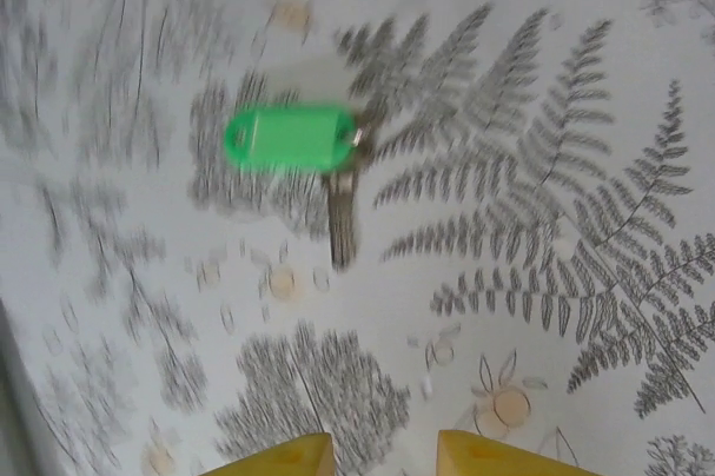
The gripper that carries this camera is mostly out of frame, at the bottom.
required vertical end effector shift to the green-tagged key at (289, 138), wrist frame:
up by 1.9 inches
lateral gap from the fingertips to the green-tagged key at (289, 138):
left by 1.2 inches
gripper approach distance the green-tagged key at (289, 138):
3.5 inches
